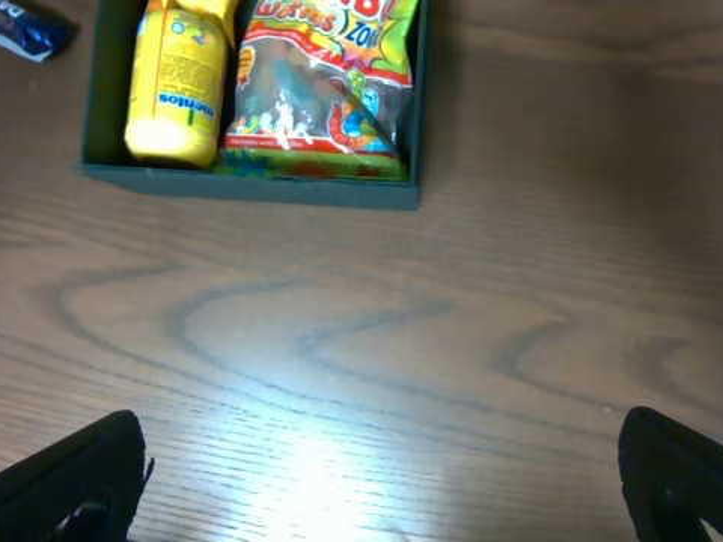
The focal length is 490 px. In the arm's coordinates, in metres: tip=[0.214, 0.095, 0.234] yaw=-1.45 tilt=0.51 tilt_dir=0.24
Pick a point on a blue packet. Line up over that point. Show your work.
Blue packet: at (32, 30)
Going straight down, the gripper lands at: (398, 348)
Error right in the image ~ -0.261 m
Error up in the image ~ 0.221 m
Image right, in the arm's axes = (cos(yaw), sin(yaw)) = (cos(-1.45), sin(-1.45)) = (0.121, -0.993)
Image up, in the arm's axes = (-sin(yaw), cos(yaw)) = (0.993, 0.121)
Move = error right * image right + error up * image up = -0.261 * (0.121, -0.993) + 0.221 * (0.993, 0.121) = (0.188, 0.286) m
Target = tip + move = (0.214, 0.095) + (0.188, 0.286) = (0.402, 0.381) m
Distance to move = sqrt(0.188**2 + 0.286**2) = 0.342 m
Already lined up (within 0.02 m)? 0.342 >= 0.02, so no
